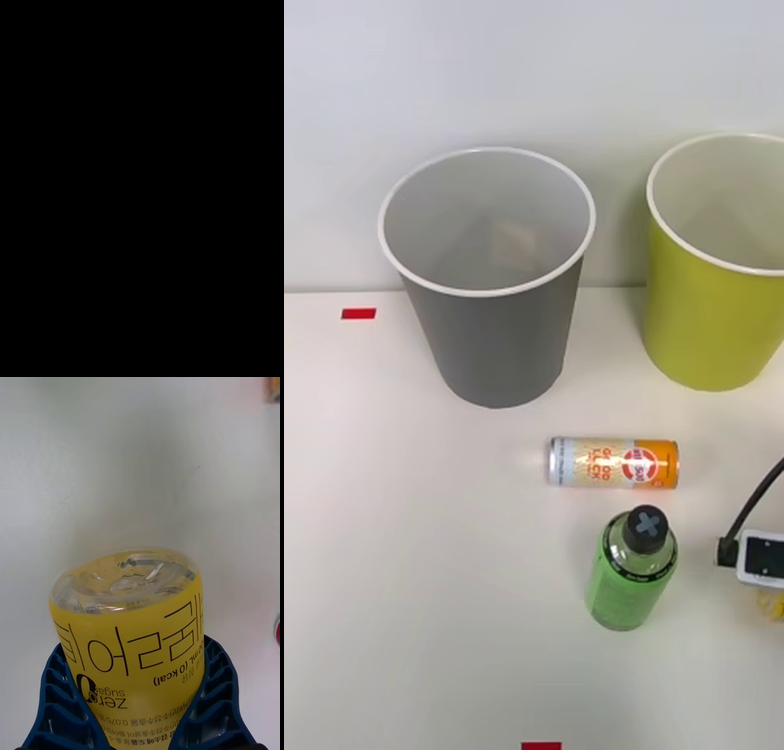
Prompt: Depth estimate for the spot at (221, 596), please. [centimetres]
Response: 18.2 cm

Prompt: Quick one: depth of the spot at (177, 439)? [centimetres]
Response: 13.9 cm

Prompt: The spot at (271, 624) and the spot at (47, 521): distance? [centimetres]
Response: 20.2 cm

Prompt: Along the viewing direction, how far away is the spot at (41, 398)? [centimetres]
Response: 11.8 cm

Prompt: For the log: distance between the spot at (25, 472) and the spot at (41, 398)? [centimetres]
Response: 3.8 cm

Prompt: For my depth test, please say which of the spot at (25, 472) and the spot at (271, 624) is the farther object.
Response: the spot at (271, 624)

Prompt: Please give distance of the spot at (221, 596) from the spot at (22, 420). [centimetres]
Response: 17.4 cm

